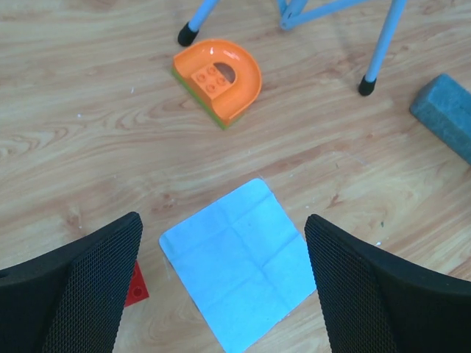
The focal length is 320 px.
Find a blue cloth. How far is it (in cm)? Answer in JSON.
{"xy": [235, 250], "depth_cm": 33.2}
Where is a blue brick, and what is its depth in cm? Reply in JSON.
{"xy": [445, 108], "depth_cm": 41.4}
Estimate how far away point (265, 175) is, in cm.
36.5
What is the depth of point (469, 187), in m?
0.428
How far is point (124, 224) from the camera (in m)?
0.125
